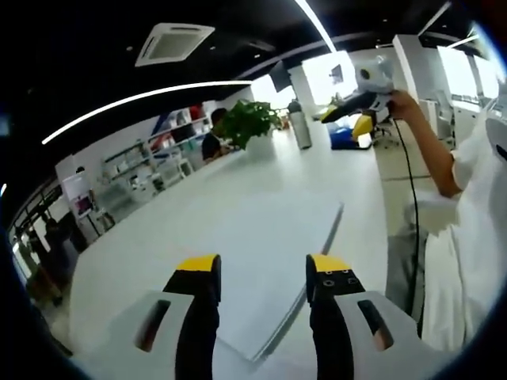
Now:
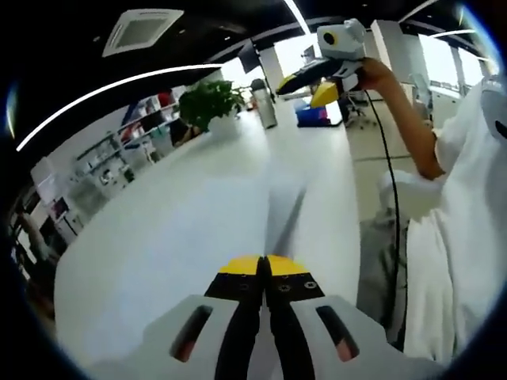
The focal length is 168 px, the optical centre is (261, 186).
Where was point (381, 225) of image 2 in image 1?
[404, 237]
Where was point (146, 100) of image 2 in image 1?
[177, 113]
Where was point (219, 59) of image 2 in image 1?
[249, 76]
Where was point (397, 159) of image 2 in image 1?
[419, 179]
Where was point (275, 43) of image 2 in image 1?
[303, 62]
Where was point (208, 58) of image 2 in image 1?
[239, 74]
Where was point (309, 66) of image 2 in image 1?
[348, 99]
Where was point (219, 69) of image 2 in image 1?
[249, 86]
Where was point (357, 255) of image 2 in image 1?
[385, 259]
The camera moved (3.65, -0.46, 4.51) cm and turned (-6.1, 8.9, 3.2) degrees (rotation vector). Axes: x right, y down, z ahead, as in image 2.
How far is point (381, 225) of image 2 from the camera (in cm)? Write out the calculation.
Match in image 1: (404, 237)
Lens distortion: too large to triangulate
Estimated depth ~ 22.9 cm
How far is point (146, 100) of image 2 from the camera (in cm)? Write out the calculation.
Match in image 1: (177, 113)
Lens distortion: too large to triangulate
Estimated depth ~ 406.8 cm
